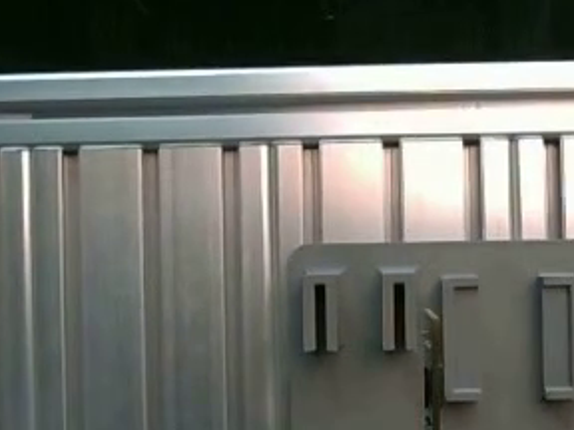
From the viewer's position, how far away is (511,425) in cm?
36.7

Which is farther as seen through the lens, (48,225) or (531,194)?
(48,225)

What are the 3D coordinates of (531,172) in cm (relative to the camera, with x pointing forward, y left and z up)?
(38.0, -12.0, 2.1)

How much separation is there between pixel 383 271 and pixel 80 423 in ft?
0.55

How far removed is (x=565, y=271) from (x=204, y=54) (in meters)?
0.97

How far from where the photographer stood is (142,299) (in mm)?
396

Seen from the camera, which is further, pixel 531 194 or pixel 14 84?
pixel 14 84

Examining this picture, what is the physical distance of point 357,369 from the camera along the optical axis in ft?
1.24

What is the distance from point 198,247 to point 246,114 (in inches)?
2.75

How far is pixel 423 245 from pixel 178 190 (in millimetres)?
123

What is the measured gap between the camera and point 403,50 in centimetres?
122.1

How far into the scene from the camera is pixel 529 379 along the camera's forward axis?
36.7 centimetres

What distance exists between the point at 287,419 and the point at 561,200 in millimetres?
172

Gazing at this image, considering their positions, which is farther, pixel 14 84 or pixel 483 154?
pixel 14 84

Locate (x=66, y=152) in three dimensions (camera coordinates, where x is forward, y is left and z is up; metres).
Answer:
(0.411, 0.108, 0.031)

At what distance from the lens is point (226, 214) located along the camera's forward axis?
0.40 meters

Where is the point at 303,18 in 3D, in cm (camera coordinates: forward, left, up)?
(124.4, -2.9, 30.3)

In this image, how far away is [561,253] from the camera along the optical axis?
37.0 cm

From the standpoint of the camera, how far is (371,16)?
48.48 inches

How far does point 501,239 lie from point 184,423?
0.18m

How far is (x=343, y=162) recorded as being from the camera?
15.40 inches
